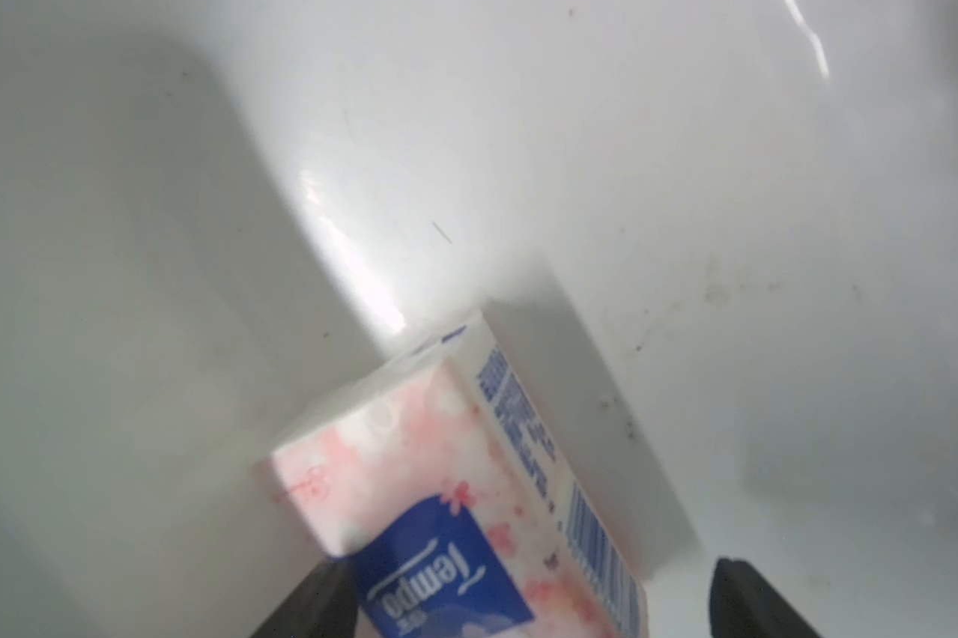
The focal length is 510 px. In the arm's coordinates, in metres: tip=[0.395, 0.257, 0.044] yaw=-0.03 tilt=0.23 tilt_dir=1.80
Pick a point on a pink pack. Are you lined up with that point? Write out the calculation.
Pink pack: pixel (425, 475)
Spot straight below the gripper: (533, 587)
Error right in the image ≈ -0.020 m
Error up in the image ≈ 0.021 m
Image right, in the arm's axes = (cos(yaw), sin(yaw)) = (cos(-0.03), sin(-0.03)) = (1.000, -0.030)
Image up, in the arm's axes = (-sin(yaw), cos(yaw)) = (0.030, 1.000)
Move = error right * image right + error up * image up = -0.020 * (1.000, -0.030) + 0.021 * (0.030, 1.000) = (-0.019, 0.022) m
Goal = tip + move = (0.395, 0.257) + (-0.019, 0.022) = (0.376, 0.279) m
Length of the move = sqrt((-0.019)^2 + 0.022^2) = 0.029 m
Lined up (within 0.02 m)? 0.029 >= 0.02, so no
